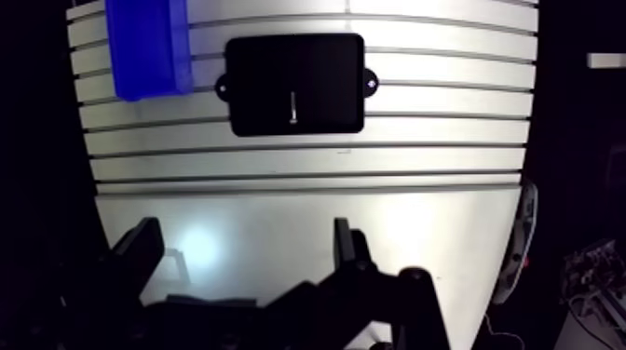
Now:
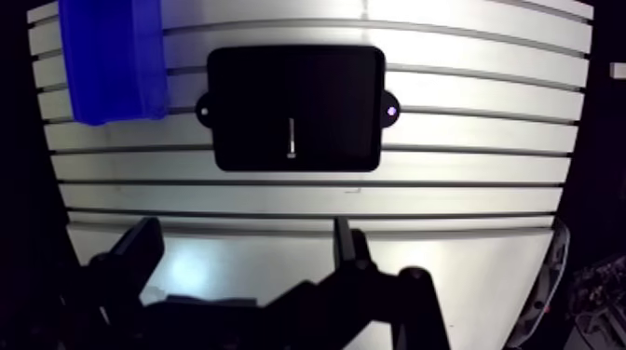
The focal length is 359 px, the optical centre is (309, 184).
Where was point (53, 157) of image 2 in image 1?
[86, 135]
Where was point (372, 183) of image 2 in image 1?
[359, 145]
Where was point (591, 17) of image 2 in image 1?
[536, 2]
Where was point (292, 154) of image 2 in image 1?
[293, 120]
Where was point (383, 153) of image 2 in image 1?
[366, 118]
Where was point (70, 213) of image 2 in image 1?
[98, 186]
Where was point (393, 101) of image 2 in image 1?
[372, 76]
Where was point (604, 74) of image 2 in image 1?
[580, 64]
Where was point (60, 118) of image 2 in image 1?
[95, 100]
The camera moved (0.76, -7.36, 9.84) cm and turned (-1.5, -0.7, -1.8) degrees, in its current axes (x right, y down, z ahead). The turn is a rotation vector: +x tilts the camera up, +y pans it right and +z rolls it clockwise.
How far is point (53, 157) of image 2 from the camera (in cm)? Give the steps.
Match in image 1: (86, 135)
Lens distortion: too large to triangulate
Depth by eye ≈ 44.9 cm
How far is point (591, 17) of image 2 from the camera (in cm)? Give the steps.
Match in image 1: (536, 2)
Lens distortion: too large to triangulate
Depth by eye ≈ 33.7 cm
